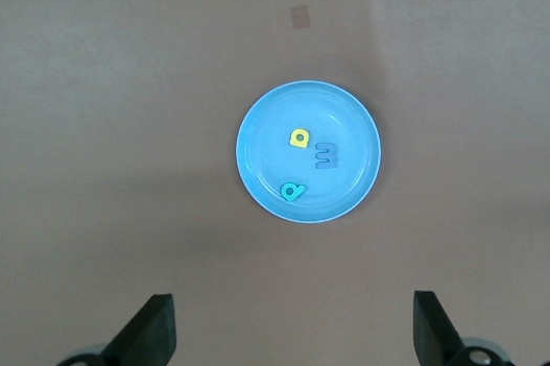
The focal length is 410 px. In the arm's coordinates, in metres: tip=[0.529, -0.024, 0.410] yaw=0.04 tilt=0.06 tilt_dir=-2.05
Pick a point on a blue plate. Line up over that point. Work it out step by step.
Blue plate: pixel (308, 152)
Going straight down, the gripper lands at: (323, 149)
Error right in the picture ≈ -0.021 m
Error up in the picture ≈ -0.004 m
Picture right, in the arm's axes = (cos(yaw), sin(yaw)) = (cos(0.04), sin(0.04)) = (0.999, 0.040)
Picture up, in the arm's axes = (-sin(yaw), cos(yaw)) = (-0.040, 0.999)
Move = error right × picture right + error up × picture up = -0.021 × (0.999, 0.040) + (-0.004) × (-0.040, 0.999) = (-0.021, -0.005) m
Target = tip + move = (0.529, -0.024) + (-0.021, -0.005) = (0.508, -0.029) m
Length of the move = √((-0.021)² + (-0.005)²) = 0.022 m
Lined up before moving (within 0.02 m)? 0.022 ≥ 0.02, so no
